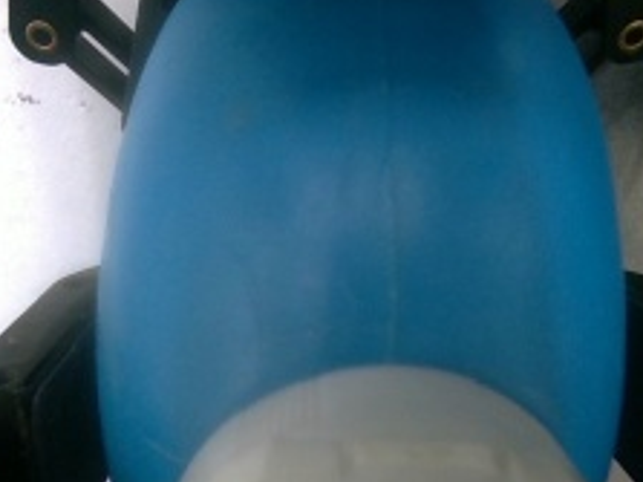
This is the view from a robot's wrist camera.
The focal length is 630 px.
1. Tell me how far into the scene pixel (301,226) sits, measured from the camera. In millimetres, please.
About 65 millimetres.
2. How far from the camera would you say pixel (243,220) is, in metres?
About 0.065 metres.
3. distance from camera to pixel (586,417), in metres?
About 0.070 metres.
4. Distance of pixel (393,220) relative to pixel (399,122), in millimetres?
About 10 millimetres.
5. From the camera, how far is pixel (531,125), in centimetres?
About 6.8 centimetres.
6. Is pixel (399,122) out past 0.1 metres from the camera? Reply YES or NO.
NO.
